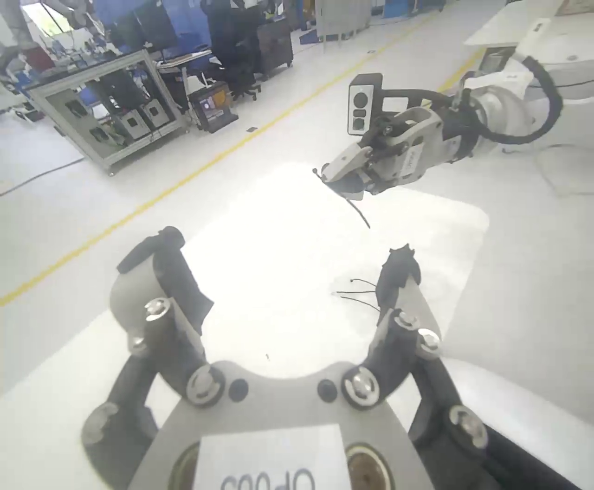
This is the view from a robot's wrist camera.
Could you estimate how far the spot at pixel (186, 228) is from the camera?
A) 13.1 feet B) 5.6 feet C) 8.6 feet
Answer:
B)
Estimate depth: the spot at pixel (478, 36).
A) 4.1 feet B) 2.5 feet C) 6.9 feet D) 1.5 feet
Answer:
A)
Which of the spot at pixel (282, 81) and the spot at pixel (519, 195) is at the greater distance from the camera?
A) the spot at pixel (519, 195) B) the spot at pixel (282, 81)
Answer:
B)
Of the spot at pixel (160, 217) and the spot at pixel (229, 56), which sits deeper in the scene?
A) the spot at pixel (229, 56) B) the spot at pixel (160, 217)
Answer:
A)
